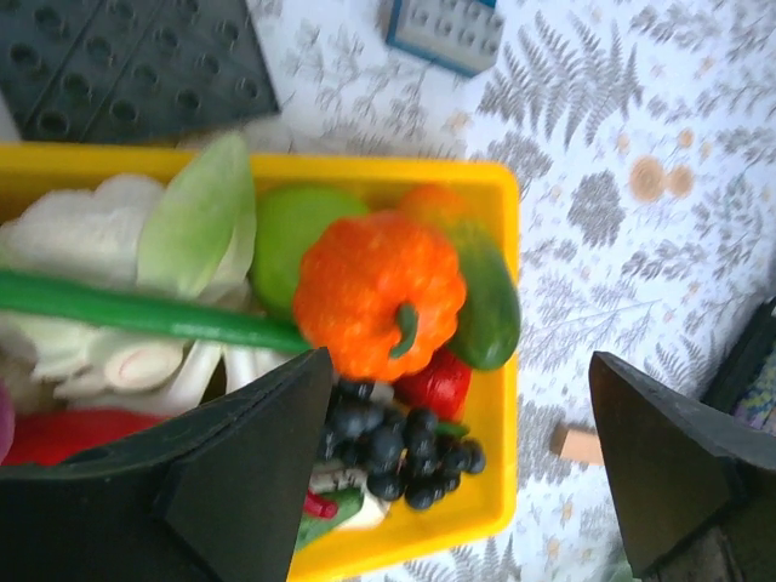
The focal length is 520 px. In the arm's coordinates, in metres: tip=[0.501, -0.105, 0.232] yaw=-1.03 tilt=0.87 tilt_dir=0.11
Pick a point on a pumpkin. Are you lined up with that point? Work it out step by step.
Pumpkin: pixel (378, 296)
Going straight down, the gripper lands at: (373, 322)
Error right in the picture ~ 0.002 m
Error up in the picture ~ 0.011 m
Picture right, in the arm's axes = (cos(yaw), sin(yaw)) = (cos(-1.03), sin(-1.03)) = (0.515, -0.857)
Picture up, in the arm's axes = (-sin(yaw), cos(yaw)) = (0.857, 0.515)
Move = error right * picture right + error up * picture up = 0.002 * (0.515, -0.857) + 0.011 * (0.857, 0.515) = (0.010, 0.004) m
New position = tip + move = (0.501, -0.105) + (0.010, 0.004) = (0.511, -0.101) m
Distance to move = sqrt(0.010**2 + 0.004**2) = 0.011 m
Lined up (within 0.02 m)? 0.011 < 0.02, so yes
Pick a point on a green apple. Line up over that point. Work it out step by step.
Green apple: pixel (297, 209)
Going straight down, the gripper lands at: (373, 322)
Error right in the picture ~ -0.020 m
Error up in the picture ~ 0.050 m
Picture right, in the arm's axes = (cos(yaw), sin(yaw)) = (cos(-1.03), sin(-1.03)) = (0.515, -0.857)
Picture up, in the arm's axes = (-sin(yaw), cos(yaw)) = (0.857, 0.515)
Move = error right * picture right + error up * picture up = -0.020 * (0.515, -0.857) + 0.050 * (0.857, 0.515) = (0.033, 0.043) m
New position = tip + move = (0.501, -0.105) + (0.033, 0.043) = (0.534, -0.062) m
Distance to move = sqrt(0.033**2 + 0.043**2) = 0.054 m
Lined up before moving (within 0.02 m)? 0.054 >= 0.02, so no
